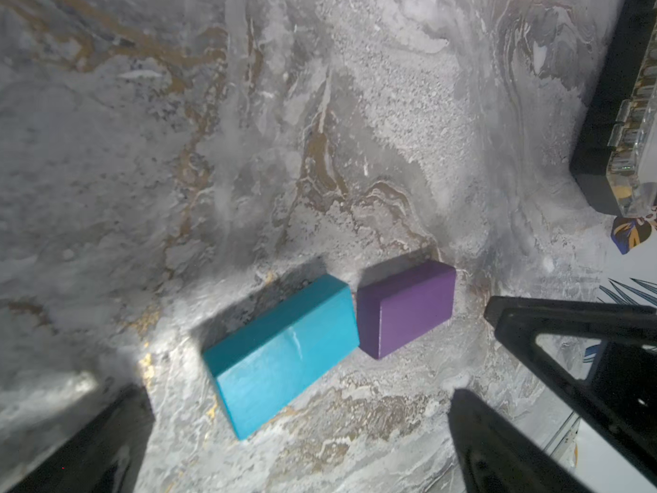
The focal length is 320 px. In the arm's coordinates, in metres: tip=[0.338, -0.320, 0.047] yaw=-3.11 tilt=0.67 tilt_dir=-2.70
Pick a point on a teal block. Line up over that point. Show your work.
Teal block: at (273, 357)
Going straight down, the gripper lands at: (267, 374)
Gap right in the picture ≈ 0.002 m
Gap up in the picture ≈ 0.005 m
Picture right, in the arm's axes = (cos(yaw), sin(yaw)) = (cos(-3.11), sin(-3.11)) = (-1.000, -0.032)
Picture up, in the arm's axes = (-sin(yaw), cos(yaw)) = (0.032, -1.000)
Move = gap right × picture right + gap up × picture up = 0.002 × (-1.000, -0.032) + 0.005 × (0.032, -1.000) = (-0.002, -0.005) m
New position = tip + move = (0.338, -0.320) + (-0.002, -0.005) = (0.336, -0.325) m
Distance to move = √((-0.002)² + (-0.005)²) = 0.005 m
Lined up to begin with (within 0.02 m)? 0.005 < 0.02, so yes
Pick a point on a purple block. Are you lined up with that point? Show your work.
Purple block: at (405, 304)
Going straight down, the gripper lands at: (267, 374)
Gap right in the picture ≈ 0.074 m
Gap up in the picture ≈ 0.005 m
Picture right, in the arm's axes = (cos(yaw), sin(yaw)) = (cos(-3.11), sin(-3.11)) = (-1.000, -0.032)
Picture up, in the arm's axes = (-sin(yaw), cos(yaw)) = (0.032, -1.000)
Move = gap right × picture right + gap up × picture up = 0.074 × (-1.000, -0.032) + 0.005 × (0.032, -1.000) = (-0.074, -0.007) m
New position = tip + move = (0.338, -0.320) + (-0.074, -0.007) = (0.264, -0.327) m
Distance to move = √((-0.074)² + (-0.007)²) = 0.074 m
Lined up (within 0.02 m)? 0.074 ≥ 0.02, so no
